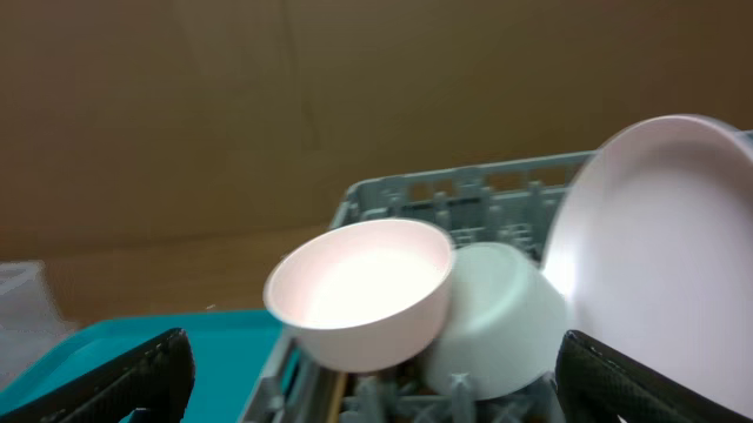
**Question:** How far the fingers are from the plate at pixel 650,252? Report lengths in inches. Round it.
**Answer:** 8 inches

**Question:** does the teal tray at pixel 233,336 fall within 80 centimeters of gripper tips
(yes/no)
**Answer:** yes

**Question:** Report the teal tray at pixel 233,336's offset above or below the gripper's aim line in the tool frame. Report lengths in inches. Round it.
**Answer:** down: 9 inches

